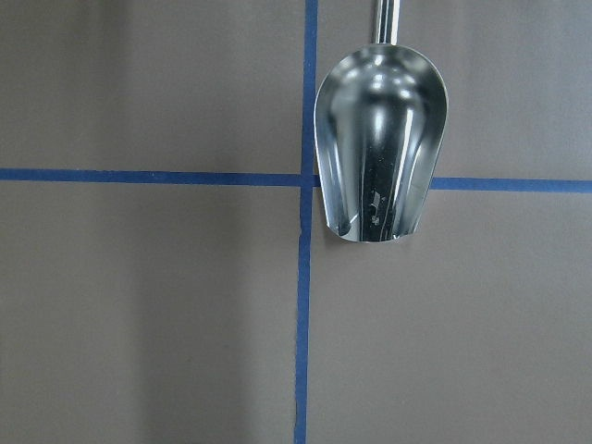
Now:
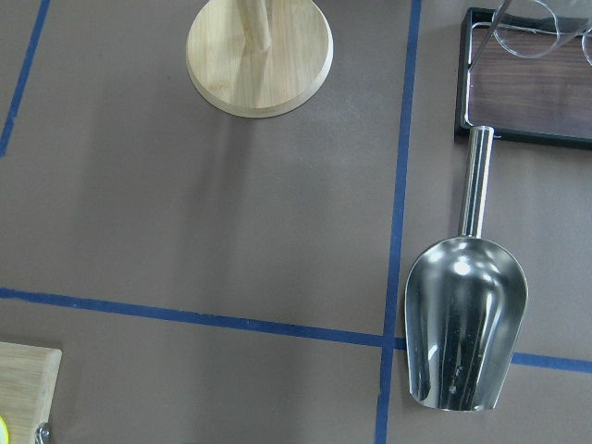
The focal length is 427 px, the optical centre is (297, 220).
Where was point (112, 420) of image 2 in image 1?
[25, 289]
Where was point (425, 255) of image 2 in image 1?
[336, 74]
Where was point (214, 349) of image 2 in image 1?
[120, 206]
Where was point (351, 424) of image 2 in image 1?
[274, 266]
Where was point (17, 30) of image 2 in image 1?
out of view
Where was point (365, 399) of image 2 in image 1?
[287, 240]
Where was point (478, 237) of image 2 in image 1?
[393, 44]
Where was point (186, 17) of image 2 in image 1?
out of view
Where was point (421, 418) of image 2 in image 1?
[344, 253]
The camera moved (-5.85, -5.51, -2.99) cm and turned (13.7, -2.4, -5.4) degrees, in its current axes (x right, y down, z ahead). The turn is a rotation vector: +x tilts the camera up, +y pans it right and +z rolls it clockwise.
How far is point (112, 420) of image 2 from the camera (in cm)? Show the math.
Match in image 1: (25, 289)
Lens distortion: small
With the camera's turn undone = (25, 289) rotated by (-13.7, 2.4, 5.4) degrees = (23, 370)
Parallax in x = 23 - 112 = -89 px
Pixels from centre = 23 - 297 = -274 px
Depth = (focal length * move right - pixels from centre * move ahead) / parallax = (427 * (-5.85) - (-274) * (-2.99)) / (-89) = (-2497.95 - 819.26) / (-89) = -3317.21 / (-89) = 37.3 cm
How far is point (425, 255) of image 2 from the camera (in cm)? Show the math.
Match in image 1: (336, 74)
Lens distortion: small
With the camera's turn undone = (336, 74) rotated by (-13.7, 2.4, 5.4) degrees = (360, 186)
Parallax in y = 186 - 255 = -69 px
Pixels from centre = 186 - 220 = -34 px
Depth = (focal length * move down - pixels from centre * move ahead) / parallax = (427 * (-5.51) - (-34) * (-2.99)) / (-69) = (-2352.77 - 101.66) / (-69) = -2454.43 / (-69) = 35.6 cm
